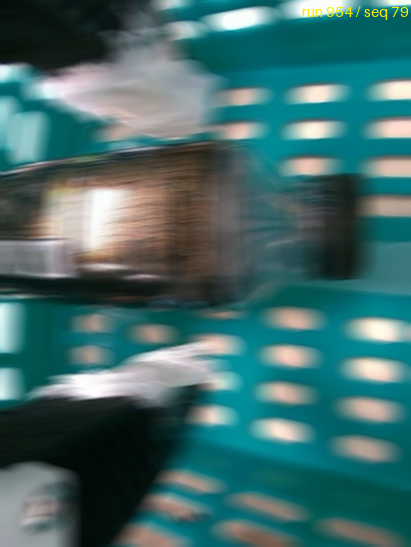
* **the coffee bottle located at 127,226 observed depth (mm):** 139
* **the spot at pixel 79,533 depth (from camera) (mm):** 77
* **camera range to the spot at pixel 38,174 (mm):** 157
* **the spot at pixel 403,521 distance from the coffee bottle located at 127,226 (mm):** 158
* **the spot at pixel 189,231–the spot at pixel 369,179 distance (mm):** 99
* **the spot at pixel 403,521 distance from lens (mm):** 162
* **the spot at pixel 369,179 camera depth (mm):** 185
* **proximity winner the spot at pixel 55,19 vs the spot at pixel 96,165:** spot at pixel 55,19
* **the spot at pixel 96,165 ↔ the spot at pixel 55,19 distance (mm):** 74
